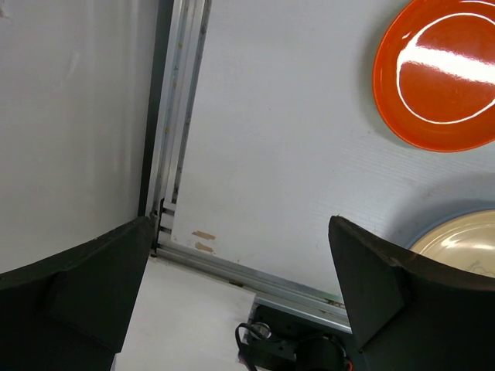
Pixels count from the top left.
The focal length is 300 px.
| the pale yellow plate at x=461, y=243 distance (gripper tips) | 31cm |
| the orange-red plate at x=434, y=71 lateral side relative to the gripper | right |
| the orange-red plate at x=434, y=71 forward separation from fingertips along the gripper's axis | 19cm |
